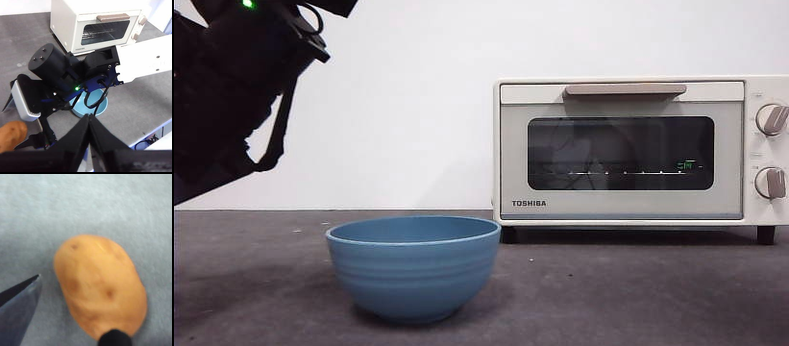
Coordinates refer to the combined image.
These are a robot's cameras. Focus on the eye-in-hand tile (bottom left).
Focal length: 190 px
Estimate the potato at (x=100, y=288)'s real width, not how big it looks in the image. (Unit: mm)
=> To fit around the potato at (x=100, y=288), the fingers should spread 57 millimetres.
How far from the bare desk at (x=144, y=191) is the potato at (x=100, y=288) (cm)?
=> The vector from the potato at (x=100, y=288) to the bare desk at (x=144, y=191) has a length of 15 centimetres.
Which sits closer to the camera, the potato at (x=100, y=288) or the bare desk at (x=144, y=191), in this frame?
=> Between the potato at (x=100, y=288) and the bare desk at (x=144, y=191), the lens is nearest to the potato.
